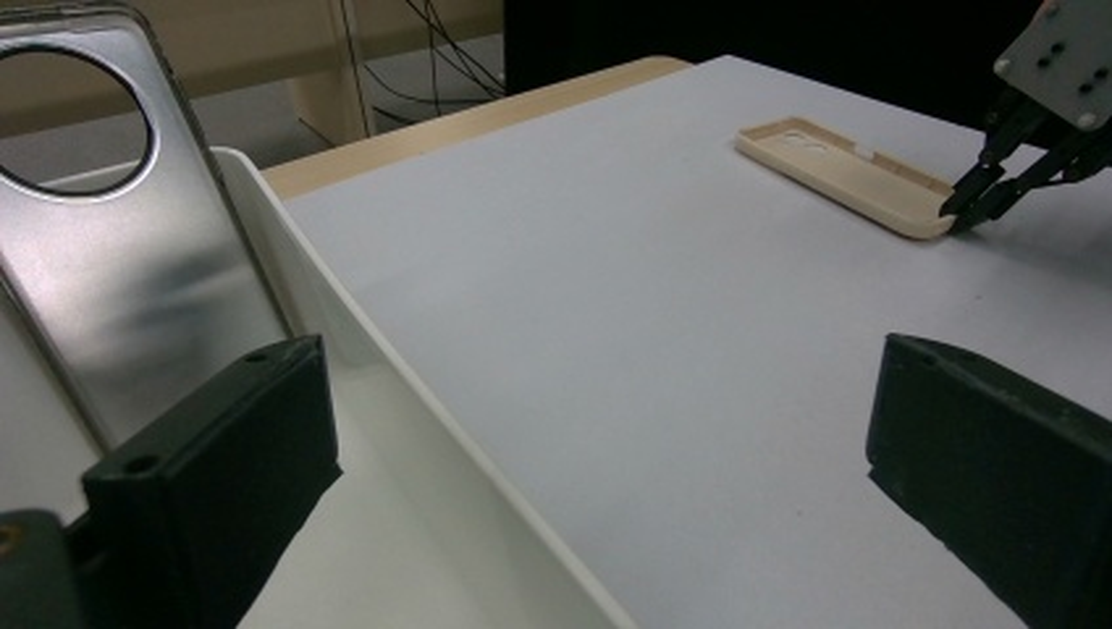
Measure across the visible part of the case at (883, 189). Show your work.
Real size ≈ 16.7 cm
Edge pixels: (757, 126), (954, 224)
Apparent size = √((954 - 757)² + (224 - 126)²) = 220 px
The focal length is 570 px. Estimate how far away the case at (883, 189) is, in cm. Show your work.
Depth = focal length · real size / apparent size = 570 · 16.7 / 220 = 43.3 cm
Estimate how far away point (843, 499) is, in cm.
22.9
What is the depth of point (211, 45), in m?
1.350
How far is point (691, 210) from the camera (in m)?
0.392
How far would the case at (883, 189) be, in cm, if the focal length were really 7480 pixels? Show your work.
Depth = focal length · real size / apparent size = 7480 · 16.7 / 220 = 567.8 cm
